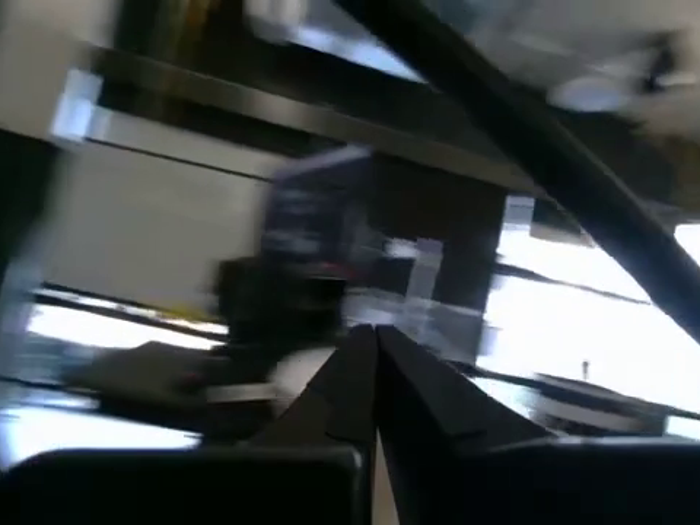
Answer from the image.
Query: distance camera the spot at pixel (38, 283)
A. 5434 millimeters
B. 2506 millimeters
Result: B
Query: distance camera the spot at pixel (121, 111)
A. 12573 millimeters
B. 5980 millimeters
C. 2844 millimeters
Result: C
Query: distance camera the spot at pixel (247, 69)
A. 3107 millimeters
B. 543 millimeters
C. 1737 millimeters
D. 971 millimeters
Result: A
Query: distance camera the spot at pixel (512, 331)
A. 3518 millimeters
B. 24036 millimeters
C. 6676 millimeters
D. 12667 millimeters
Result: A
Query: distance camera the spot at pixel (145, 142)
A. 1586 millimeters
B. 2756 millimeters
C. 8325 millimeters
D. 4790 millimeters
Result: B
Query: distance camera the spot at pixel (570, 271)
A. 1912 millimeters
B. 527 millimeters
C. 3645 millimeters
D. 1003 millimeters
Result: C
